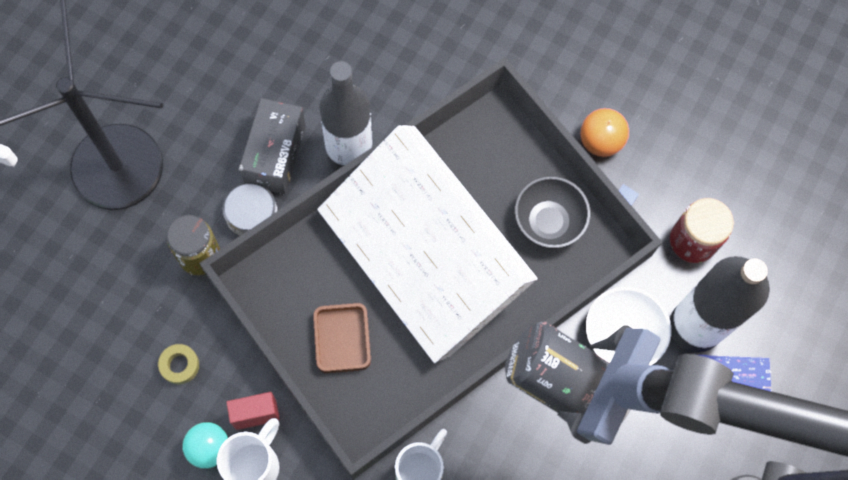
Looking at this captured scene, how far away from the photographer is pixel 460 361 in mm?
1737

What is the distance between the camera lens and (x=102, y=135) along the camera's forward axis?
1692mm

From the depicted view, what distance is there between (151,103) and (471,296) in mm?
542

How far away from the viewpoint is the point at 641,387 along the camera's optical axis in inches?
47.19

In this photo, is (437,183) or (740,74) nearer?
(437,183)

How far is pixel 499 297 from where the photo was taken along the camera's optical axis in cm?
163.7

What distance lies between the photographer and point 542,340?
1.345m

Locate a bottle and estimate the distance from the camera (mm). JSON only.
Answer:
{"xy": [345, 118], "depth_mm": 1643}

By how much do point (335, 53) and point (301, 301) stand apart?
1.461 feet

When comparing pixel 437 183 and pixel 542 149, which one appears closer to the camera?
pixel 437 183

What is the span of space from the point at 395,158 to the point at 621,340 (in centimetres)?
53.7

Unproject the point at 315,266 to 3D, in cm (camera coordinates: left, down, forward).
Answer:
(17.5, 4.3, 178.0)

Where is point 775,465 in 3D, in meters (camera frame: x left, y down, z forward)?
(-0.479, 0.307, 1.506)

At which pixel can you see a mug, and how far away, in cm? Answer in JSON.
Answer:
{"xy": [421, 461], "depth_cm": 168.6}

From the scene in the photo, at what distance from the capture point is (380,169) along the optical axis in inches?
67.33

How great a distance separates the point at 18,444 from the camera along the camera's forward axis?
1.684 m

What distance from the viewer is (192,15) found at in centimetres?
192.1

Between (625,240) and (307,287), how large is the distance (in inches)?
20.58

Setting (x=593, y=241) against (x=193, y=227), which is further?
(x=593, y=241)
